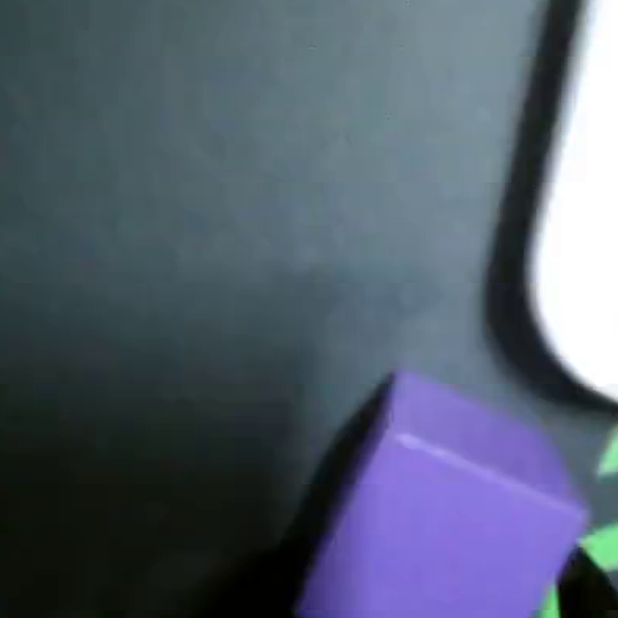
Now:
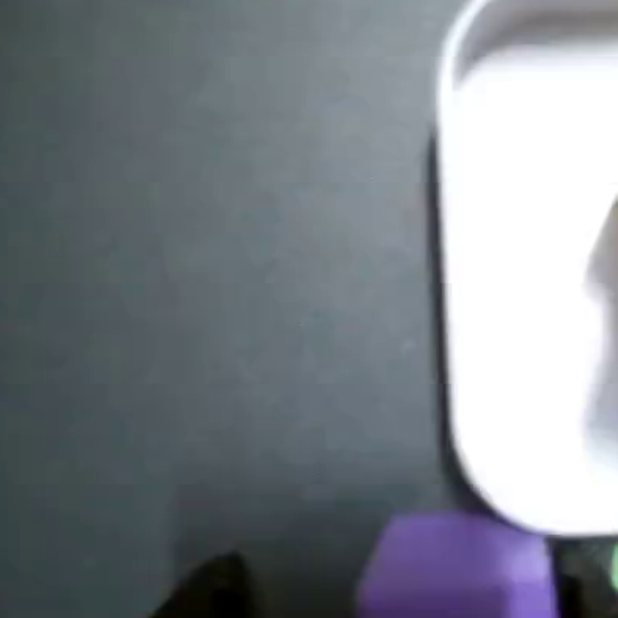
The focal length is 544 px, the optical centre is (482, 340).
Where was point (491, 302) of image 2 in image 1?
[597, 109]
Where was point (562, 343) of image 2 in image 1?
out of view
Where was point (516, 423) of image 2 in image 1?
[575, 257]
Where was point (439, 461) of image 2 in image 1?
[470, 275]
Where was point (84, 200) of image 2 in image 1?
out of view
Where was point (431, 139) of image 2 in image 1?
out of view
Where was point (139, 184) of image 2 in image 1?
out of view
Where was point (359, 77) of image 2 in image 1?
out of view
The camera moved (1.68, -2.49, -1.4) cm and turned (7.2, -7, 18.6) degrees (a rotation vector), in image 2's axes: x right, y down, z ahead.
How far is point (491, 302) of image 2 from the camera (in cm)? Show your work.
Match in image 1: (597, 109)
Lens distortion: small
With the camera's turn undone = (597, 109) rotated by (-7.2, 7, -18.6) degrees = (592, 146)
Parallax in y = 146 − 302 = -156 px
Pixels from centre = 146 − 340 = -194 px
Depth = (focal length × move down − pixels from centre × move ahead) ÷ parallax = (544 × (-2.49) − (-194) × (-1.4)) ÷ (-156) = (-1354.56 − 271.6) ÷ (-156) = -1626.16 ÷ (-156) = 10.4 cm
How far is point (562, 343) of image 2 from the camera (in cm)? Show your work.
Match in image 1: out of view, so can't triangulate
Depth by eye ≈ 10.7 cm
